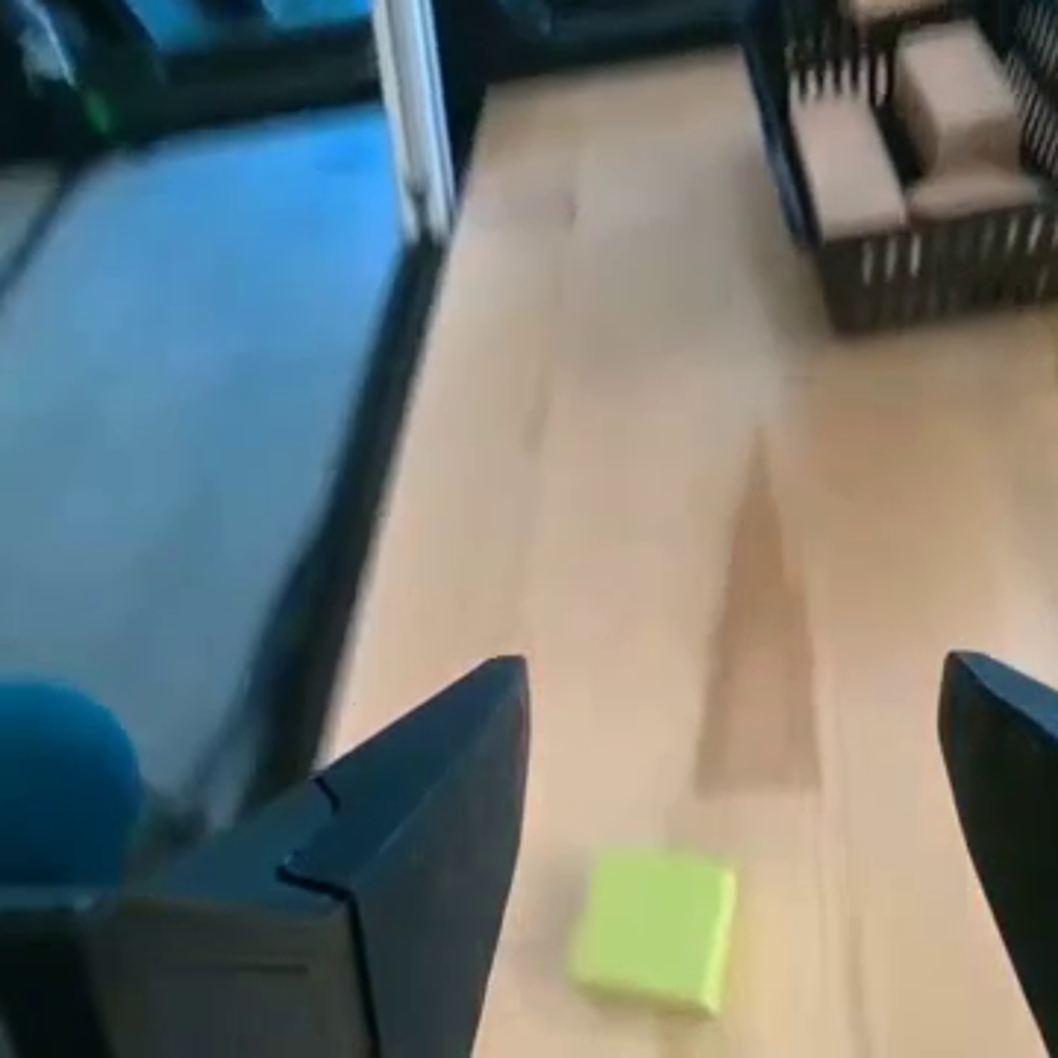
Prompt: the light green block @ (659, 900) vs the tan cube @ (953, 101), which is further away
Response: tan cube

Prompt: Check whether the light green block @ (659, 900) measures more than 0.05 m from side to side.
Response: No.

